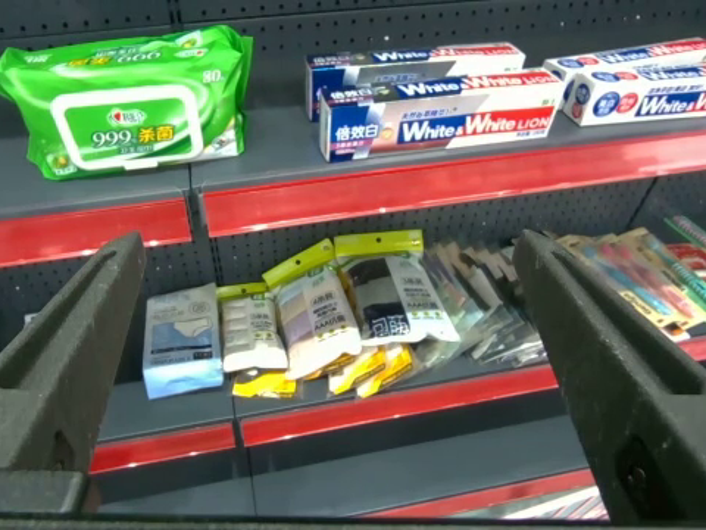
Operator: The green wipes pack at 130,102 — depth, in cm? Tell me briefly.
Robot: From the viewpoint of this photo, the green wipes pack at 130,102 is 38.4 centimetres away.
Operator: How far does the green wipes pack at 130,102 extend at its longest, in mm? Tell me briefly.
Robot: The longest side of the green wipes pack at 130,102 is approximately 180 millimetres.
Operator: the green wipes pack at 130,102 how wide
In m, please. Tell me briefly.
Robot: The green wipes pack at 130,102 is approximately 0.107 metres in width.
